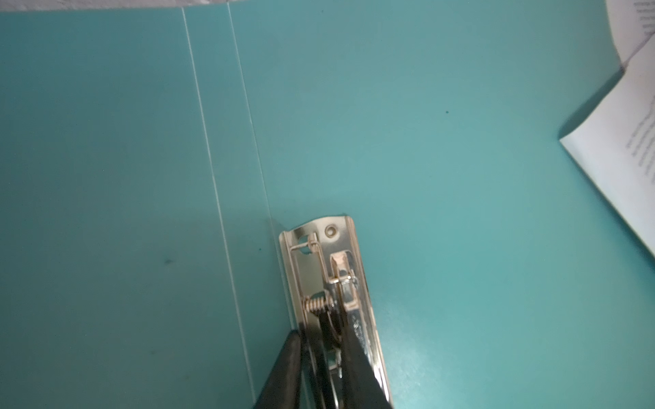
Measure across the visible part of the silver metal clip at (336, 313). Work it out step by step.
Physical size ≈ 3.0 cm
Edge pixels: (297, 323), (371, 306)
Size in pixels = √((371 - 297)² + (323 - 306)²) = 76 px
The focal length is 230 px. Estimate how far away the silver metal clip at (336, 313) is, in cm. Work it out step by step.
Distance from the camera = focal length × physical size / size in pixels = 230 × 3.0 / 76 = 9.1 cm
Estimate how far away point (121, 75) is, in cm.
9.6
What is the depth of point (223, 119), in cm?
10.1
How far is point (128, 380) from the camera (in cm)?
8.4
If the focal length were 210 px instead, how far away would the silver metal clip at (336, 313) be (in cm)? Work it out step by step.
Distance from the camera = focal length × physical size / size in pixels = 210 × 3.0 / 76 = 8.3 cm
